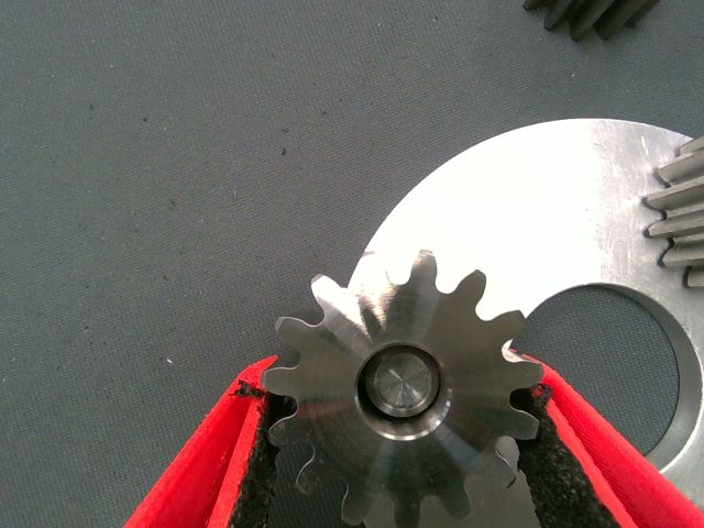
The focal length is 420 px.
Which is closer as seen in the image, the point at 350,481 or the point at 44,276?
the point at 350,481

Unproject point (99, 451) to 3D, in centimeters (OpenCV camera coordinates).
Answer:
(-6.7, 5.0, 10.8)

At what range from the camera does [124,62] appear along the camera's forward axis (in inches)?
4.47

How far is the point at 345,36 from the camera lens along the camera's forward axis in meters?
0.115

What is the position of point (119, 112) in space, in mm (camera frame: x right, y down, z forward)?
(-65, -39, 113)

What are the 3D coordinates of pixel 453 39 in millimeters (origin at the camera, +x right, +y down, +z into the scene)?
(26, -61, 116)

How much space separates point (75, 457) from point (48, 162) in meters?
0.078

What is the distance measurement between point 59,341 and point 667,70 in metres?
0.180

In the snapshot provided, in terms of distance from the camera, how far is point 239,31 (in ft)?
0.377

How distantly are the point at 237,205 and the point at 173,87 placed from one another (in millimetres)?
37

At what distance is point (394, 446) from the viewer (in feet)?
0.243

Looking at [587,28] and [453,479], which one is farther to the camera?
[587,28]

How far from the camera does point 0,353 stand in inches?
4.30

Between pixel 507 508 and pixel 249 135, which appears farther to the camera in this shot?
pixel 249 135

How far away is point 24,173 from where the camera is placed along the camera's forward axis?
112 mm

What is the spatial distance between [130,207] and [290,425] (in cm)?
7.5

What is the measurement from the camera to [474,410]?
0.242 feet

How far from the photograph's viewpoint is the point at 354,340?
7.5 centimetres

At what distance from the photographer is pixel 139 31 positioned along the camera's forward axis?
114 mm

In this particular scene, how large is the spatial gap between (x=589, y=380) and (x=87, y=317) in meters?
0.132

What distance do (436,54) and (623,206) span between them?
6.3 centimetres
